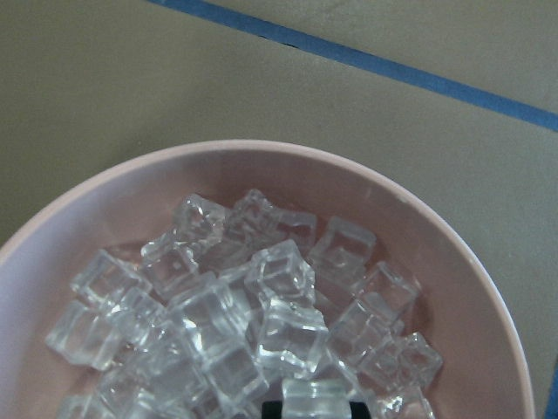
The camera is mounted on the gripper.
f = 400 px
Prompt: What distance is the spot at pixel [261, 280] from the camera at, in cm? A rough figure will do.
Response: approx. 17 cm

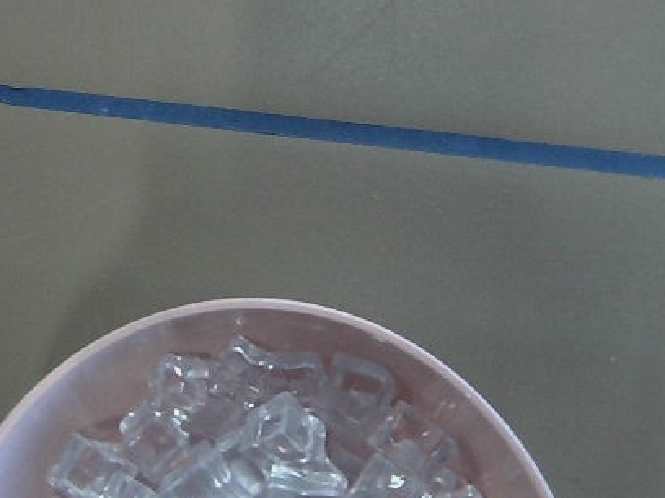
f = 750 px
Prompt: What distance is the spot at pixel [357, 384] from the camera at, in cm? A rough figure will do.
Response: approx. 29 cm

